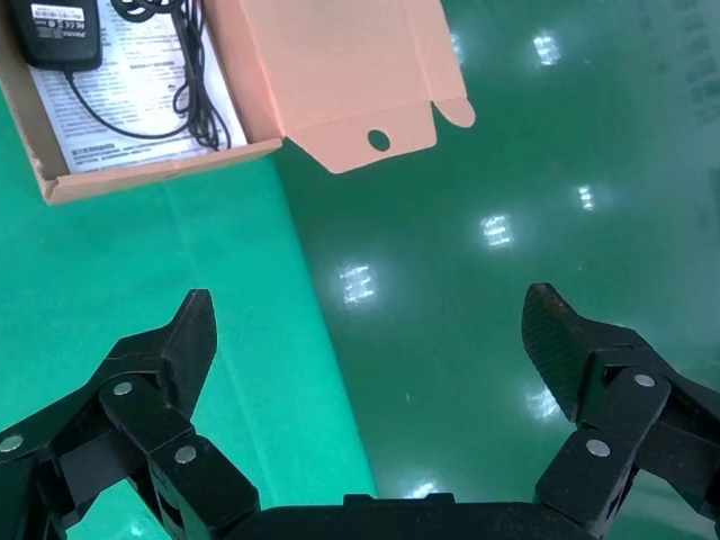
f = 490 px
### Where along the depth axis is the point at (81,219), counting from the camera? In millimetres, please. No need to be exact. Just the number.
354

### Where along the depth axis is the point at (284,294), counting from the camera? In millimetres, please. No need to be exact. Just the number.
460

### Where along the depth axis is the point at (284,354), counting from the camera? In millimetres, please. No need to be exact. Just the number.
454

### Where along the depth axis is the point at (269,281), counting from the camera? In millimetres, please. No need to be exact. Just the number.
451

